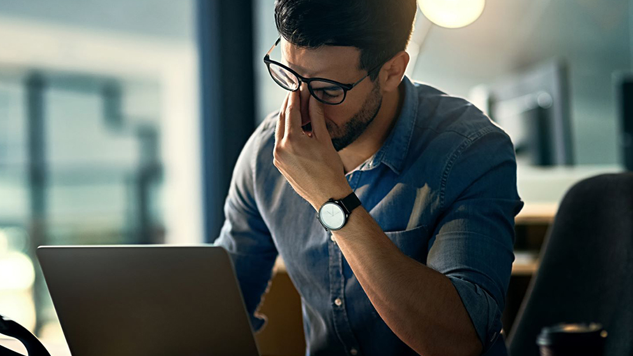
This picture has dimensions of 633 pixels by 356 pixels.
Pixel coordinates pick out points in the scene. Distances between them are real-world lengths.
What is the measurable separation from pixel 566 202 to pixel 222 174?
6.01 feet

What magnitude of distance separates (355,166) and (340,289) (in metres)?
0.25

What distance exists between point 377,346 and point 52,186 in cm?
185

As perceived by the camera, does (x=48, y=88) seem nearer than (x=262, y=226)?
No

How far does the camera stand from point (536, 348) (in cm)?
163

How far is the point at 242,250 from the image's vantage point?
1628 mm

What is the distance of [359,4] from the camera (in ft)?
4.57

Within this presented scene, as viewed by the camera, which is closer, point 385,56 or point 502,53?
point 385,56

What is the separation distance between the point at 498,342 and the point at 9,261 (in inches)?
77.2

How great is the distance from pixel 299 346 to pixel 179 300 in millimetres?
1354

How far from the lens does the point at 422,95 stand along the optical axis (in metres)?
1.58

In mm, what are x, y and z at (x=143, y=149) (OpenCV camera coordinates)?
(-750, -123, 3345)

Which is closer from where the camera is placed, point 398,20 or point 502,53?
point 398,20

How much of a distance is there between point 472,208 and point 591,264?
409 millimetres

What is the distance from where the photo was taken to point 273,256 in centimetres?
167

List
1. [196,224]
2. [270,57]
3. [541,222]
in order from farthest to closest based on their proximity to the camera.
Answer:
1. [196,224]
2. [541,222]
3. [270,57]

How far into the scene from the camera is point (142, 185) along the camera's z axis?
10.9ft

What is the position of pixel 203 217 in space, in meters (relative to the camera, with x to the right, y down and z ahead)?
(-0.47, 0.16, 3.22)

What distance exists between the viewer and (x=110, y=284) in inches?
40.0

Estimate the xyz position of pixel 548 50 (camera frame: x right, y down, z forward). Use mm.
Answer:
(1116, -613, 3691)

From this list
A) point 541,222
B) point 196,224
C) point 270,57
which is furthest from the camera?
point 196,224

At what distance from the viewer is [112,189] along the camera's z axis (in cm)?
322

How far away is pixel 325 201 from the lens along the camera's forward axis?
1.30 m
